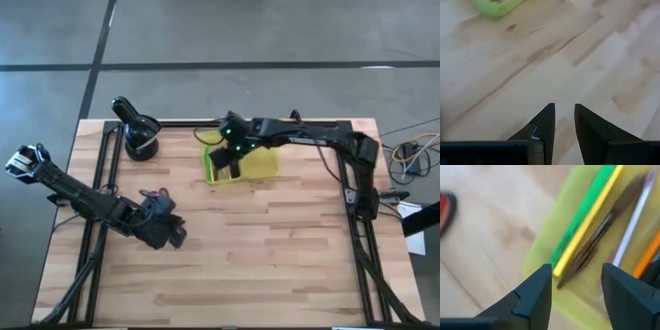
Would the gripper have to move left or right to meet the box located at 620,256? Right
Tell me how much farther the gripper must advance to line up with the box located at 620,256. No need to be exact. 9 centimeters
